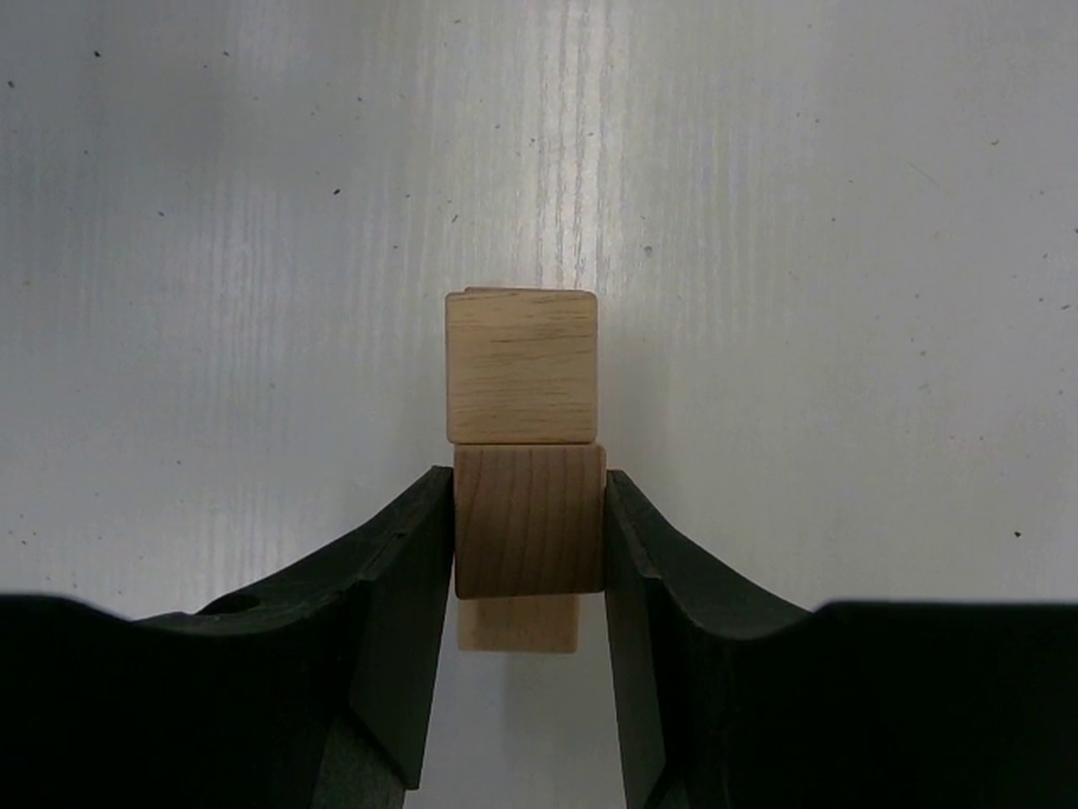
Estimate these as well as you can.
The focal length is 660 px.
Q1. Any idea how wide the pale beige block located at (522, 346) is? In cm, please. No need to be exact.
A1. Maybe 3 cm.

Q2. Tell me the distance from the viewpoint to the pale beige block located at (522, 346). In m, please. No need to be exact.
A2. Depth: 0.13 m.

